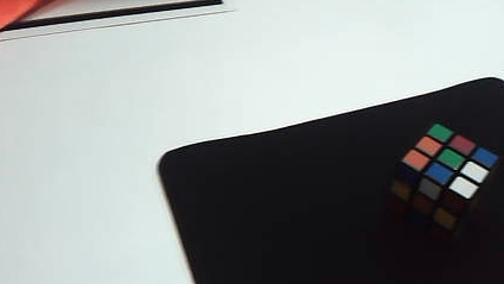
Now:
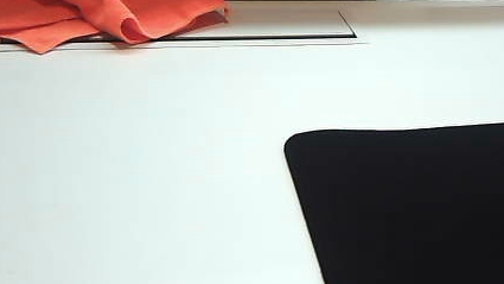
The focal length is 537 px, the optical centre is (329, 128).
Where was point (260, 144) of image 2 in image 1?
[132, 167]
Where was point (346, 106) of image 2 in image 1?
[216, 104]
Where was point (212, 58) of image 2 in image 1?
[68, 51]
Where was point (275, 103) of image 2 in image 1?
[143, 110]
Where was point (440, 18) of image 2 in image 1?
out of view
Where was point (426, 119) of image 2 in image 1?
[293, 112]
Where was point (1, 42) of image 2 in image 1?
out of view
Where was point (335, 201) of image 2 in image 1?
[209, 230]
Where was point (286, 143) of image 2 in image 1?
[158, 164]
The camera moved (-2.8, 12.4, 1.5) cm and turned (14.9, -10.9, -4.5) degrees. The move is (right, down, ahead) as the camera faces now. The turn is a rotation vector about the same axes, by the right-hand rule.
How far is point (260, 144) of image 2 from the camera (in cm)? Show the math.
Match in image 1: (132, 167)
Lens distortion: small
With the camera's turn undone = (132, 167) rotated by (-14.9, 10.9, 4.5) degrees = (227, 296)
Shift in y = 296 − 144 = 152 px
Pixels from centre = 296 − 128 = 168 px
Depth = (focal length × move down − pixels from centre × move ahead) ÷ shift = (537 × 12.4 − 168 × 1.5) ÷ 152 = (6658.8 − 252) ÷ 152 = 6406.8 ÷ 152 = 42.1 cm
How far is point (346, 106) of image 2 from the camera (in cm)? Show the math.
Match in image 1: (216, 104)
Lens distortion: small
With the camera's turn undone = (216, 104) rotated by (-14.9, 10.9, 4.5) degrees = (316, 240)
Shift in y = 240 − 106 = 134 px
Pixels from centre = 240 − 128 = 112 px
Depth = (focal length × move down − pixels from centre × move ahead) ÷ shift = (537 × 12.4 − 112 × 1.5) ÷ 134 = (6658.8 − 168) ÷ 134 = 6490.8 ÷ 134 = 48.4 cm
